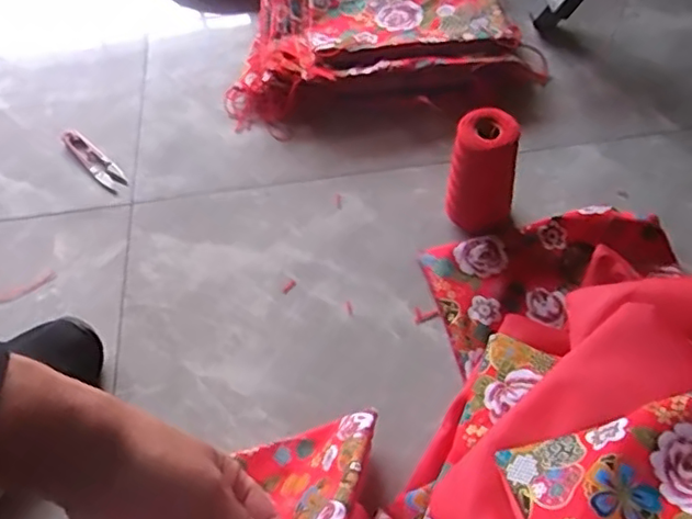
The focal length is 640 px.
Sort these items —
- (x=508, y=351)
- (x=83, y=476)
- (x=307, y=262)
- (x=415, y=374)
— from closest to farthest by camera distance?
(x=83, y=476) < (x=508, y=351) < (x=415, y=374) < (x=307, y=262)

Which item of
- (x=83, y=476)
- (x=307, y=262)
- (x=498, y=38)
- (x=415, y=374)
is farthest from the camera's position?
(x=498, y=38)

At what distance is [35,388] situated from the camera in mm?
311

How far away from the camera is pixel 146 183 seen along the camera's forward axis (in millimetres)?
666

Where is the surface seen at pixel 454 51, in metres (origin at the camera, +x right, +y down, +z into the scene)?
(0.116, -0.222, 0.674)

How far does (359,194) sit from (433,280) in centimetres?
12.5

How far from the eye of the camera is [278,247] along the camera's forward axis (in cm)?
61.7

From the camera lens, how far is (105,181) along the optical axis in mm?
671

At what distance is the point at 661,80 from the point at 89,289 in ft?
2.07

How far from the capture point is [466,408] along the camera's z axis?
0.48 metres

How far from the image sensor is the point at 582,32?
2.455 feet

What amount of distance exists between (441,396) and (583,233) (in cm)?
19.9

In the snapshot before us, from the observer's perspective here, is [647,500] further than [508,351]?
No

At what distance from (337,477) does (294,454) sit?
5.4 cm

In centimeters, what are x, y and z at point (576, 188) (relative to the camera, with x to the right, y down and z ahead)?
(22.9, -7.1, 63.0)

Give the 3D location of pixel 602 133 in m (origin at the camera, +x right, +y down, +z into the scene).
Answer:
(0.270, -0.133, 0.665)

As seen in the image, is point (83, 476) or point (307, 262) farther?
point (307, 262)

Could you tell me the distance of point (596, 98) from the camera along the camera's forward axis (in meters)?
0.70

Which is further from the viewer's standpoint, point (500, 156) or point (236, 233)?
point (236, 233)

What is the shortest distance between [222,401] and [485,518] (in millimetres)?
238

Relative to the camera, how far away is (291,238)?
61.8 cm

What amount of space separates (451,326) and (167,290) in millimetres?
262

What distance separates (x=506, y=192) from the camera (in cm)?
55.4
